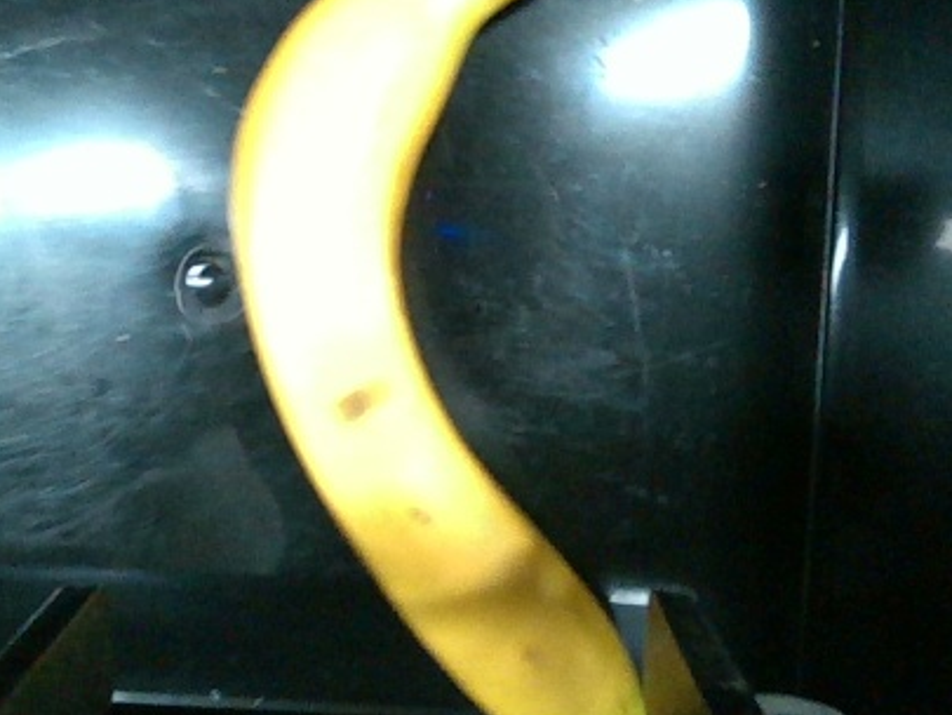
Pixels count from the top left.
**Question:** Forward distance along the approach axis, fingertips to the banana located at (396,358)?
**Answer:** 2.4 cm.

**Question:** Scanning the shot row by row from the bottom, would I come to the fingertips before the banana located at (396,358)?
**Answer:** Yes.

